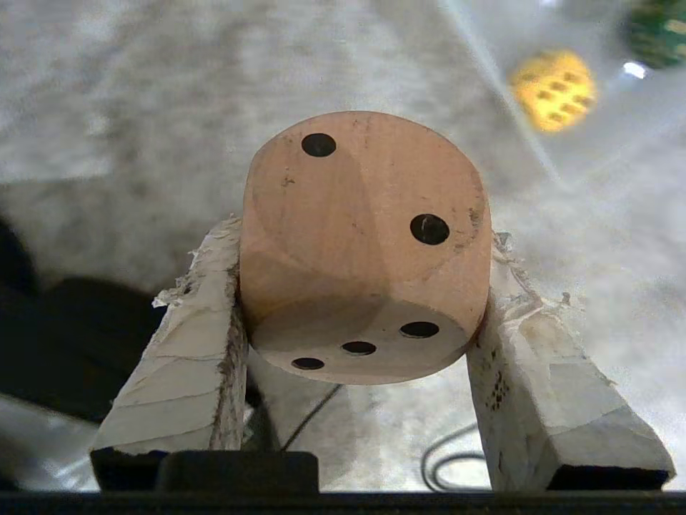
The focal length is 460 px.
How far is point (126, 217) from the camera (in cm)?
46.6
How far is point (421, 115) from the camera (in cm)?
42.4
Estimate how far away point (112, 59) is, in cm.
39.2
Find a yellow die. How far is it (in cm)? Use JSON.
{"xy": [553, 89], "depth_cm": 36.4}
